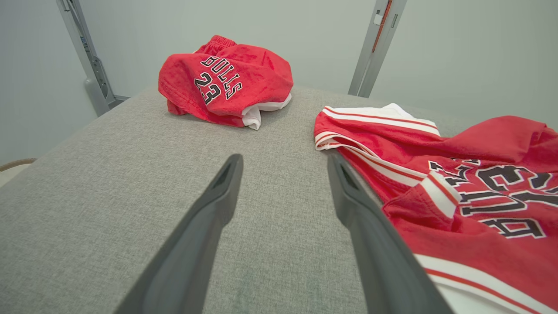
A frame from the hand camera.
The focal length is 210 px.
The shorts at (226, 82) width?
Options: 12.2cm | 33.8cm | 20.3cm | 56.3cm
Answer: 12.2cm
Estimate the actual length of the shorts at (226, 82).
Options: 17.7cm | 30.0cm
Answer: 17.7cm
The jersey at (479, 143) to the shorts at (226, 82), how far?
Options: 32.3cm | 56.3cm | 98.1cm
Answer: 32.3cm
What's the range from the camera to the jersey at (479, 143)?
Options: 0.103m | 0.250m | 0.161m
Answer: 0.250m
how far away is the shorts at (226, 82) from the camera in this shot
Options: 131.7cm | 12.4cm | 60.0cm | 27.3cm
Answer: 27.3cm
